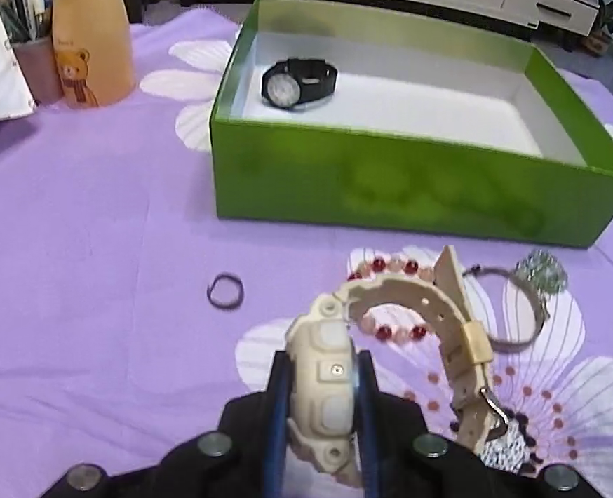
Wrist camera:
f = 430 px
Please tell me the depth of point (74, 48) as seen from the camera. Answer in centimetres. 28.7
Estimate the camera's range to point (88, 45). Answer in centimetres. 29.0
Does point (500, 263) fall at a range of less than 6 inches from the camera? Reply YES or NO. NO
